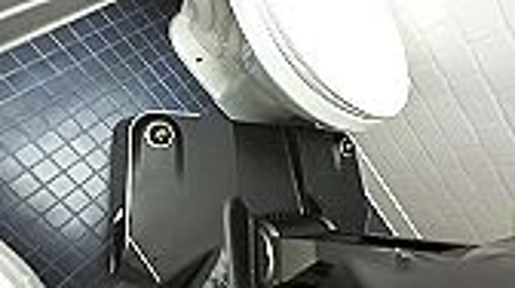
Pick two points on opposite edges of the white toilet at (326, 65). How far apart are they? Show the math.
Physical size ≈ 62.7 cm
Edges: (188, 65), (406, 65)
Apparent size = 406 − 188 = 218 px
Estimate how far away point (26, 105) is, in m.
0.668
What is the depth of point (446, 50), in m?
0.699
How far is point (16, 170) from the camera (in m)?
0.637
